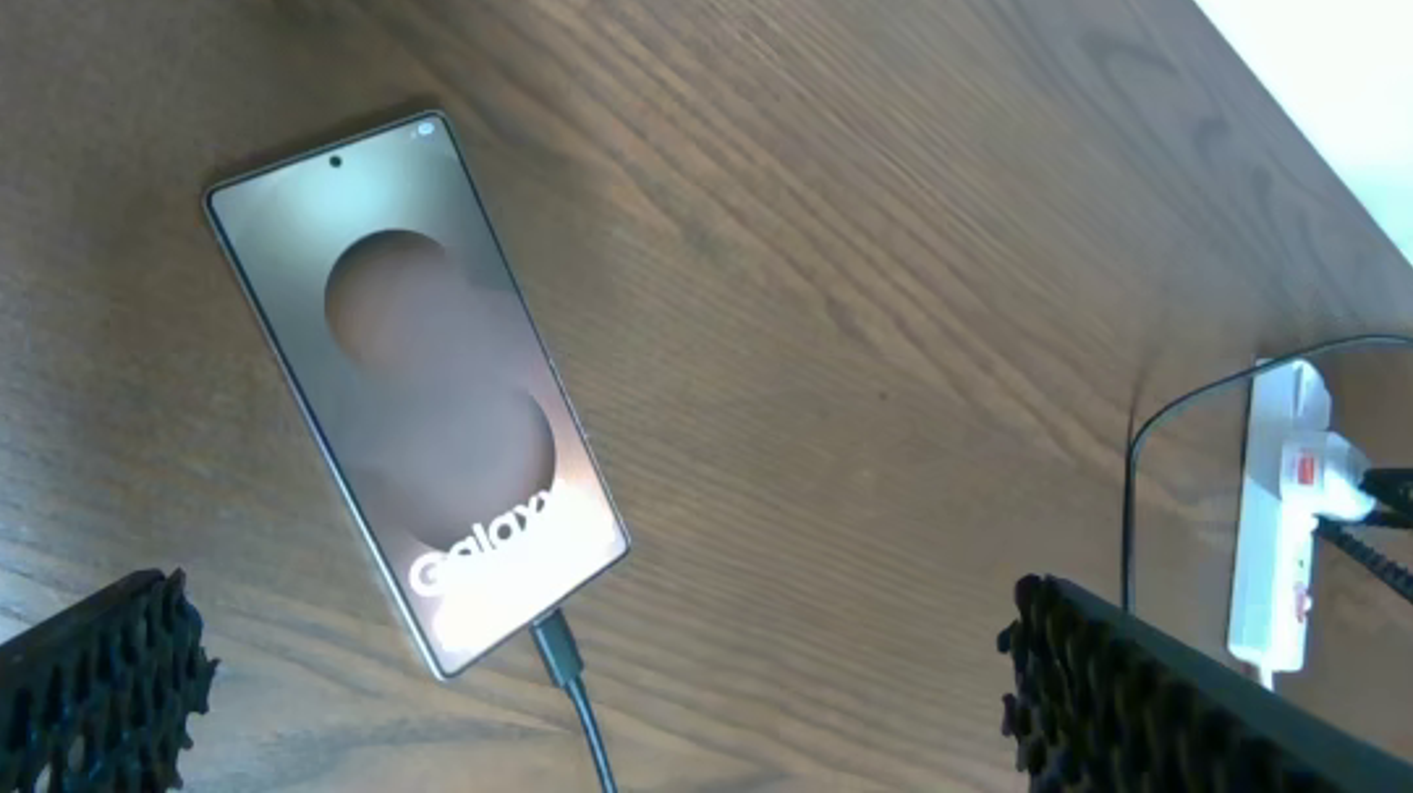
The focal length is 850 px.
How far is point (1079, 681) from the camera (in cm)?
8.6
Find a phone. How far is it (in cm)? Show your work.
Location: (354, 229)
Endpoints: (319, 150), (541, 612)
Apparent size = √((541 - 319)² + (612 - 150)²) = 513 px
Physical size ≈ 16.2 cm
Depth = focal length · physical size / apparent size = 850 · 16.2 / 513 = 26.8 cm
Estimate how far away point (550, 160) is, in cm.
30.2
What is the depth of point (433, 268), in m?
0.265
